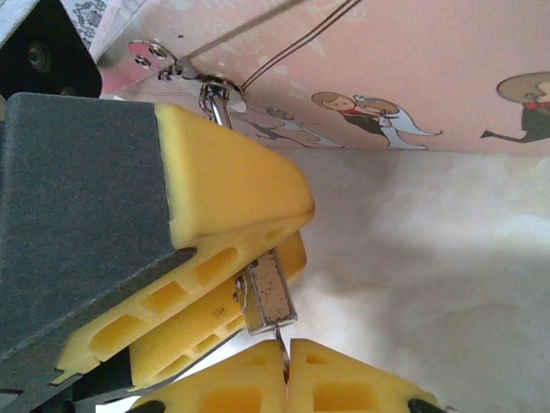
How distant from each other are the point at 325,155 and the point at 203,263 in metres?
0.094

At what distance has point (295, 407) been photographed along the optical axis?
61 millimetres

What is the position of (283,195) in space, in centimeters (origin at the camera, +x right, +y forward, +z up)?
(0.2, 8.8, 0.3)

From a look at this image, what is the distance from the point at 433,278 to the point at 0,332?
0.099 meters

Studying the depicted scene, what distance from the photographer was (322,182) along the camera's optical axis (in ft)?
0.511

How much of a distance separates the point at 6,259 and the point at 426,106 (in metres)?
0.095

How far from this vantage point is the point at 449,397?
0.091 metres

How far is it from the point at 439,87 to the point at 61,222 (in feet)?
0.268

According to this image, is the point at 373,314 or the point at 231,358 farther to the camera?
the point at 373,314

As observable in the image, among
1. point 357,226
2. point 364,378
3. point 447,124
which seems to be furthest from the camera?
point 357,226

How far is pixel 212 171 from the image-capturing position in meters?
0.078

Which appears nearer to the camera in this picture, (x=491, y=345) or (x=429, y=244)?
(x=491, y=345)

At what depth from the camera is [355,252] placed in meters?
0.130

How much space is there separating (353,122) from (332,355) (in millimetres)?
72

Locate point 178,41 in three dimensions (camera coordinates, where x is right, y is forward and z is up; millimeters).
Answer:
(-28, 110, 47)

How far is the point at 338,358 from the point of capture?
0.257 feet

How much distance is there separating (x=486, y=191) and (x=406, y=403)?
0.213 feet

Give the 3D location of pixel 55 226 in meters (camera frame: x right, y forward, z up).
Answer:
(-0.039, 0.067, -0.004)

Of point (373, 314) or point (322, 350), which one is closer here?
point (322, 350)

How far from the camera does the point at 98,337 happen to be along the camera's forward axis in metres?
0.072

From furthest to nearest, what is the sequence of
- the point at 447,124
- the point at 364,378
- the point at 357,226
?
the point at 357,226, the point at 447,124, the point at 364,378

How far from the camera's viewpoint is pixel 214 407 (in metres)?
0.070

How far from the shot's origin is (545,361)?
0.079 metres
